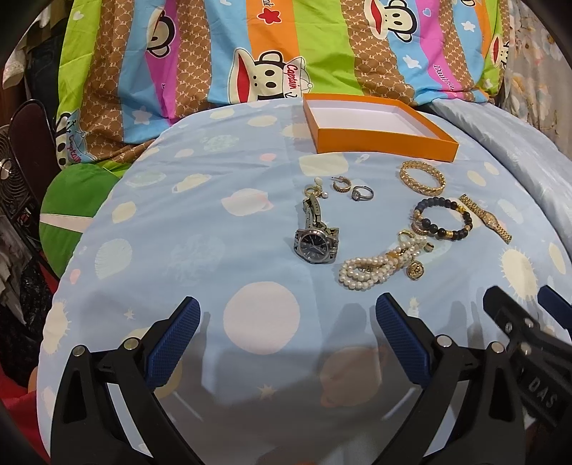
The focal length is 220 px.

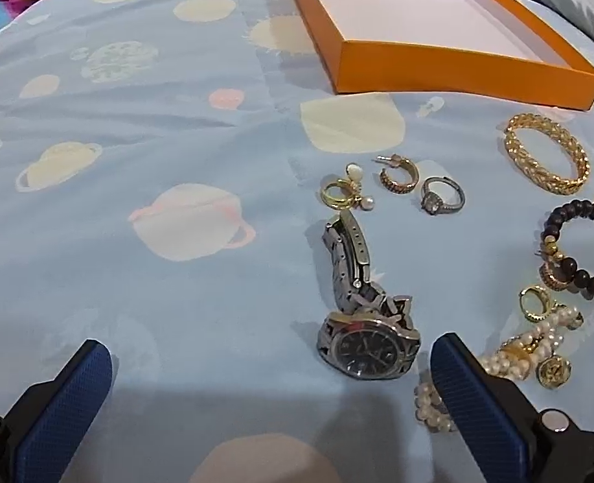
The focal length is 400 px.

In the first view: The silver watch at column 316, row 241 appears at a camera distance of 0.14 metres.
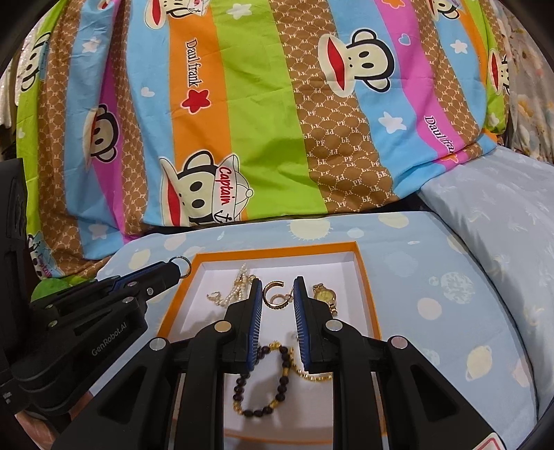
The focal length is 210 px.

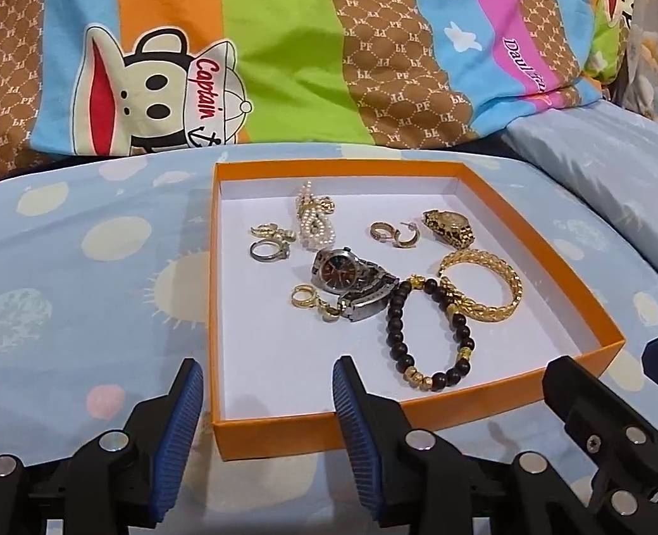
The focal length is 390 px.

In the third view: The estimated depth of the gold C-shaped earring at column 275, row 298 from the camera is 0.23 metres.
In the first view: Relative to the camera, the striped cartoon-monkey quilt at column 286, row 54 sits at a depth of 0.44 metres.
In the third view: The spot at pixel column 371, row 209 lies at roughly 0.38 metres from the camera.
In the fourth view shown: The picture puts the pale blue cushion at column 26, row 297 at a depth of 0.18 metres.
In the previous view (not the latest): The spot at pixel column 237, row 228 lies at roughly 0.36 metres from the camera.
